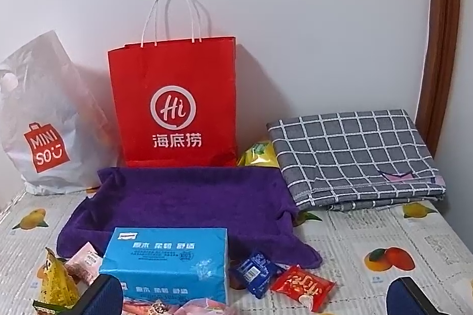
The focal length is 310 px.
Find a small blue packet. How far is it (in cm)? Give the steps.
Position in the image: (255, 272)
Edge pixels: (242, 262), (270, 284)
Apparent size = √((270 − 242)² + (284 − 262)²) = 36 px
Real size ≈ 4.5 cm
Distance = focal length × real size ÷ apparent size = 310 × 4.5 ÷ 36 = 38.8 cm
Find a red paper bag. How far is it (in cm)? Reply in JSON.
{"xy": [174, 89], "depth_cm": 52.1}
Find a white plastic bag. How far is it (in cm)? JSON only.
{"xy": [52, 127], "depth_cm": 49.0}
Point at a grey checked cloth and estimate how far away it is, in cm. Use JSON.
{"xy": [354, 160], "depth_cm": 61.3}
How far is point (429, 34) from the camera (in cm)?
59.8
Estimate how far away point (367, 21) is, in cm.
58.5
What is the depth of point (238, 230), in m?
0.49
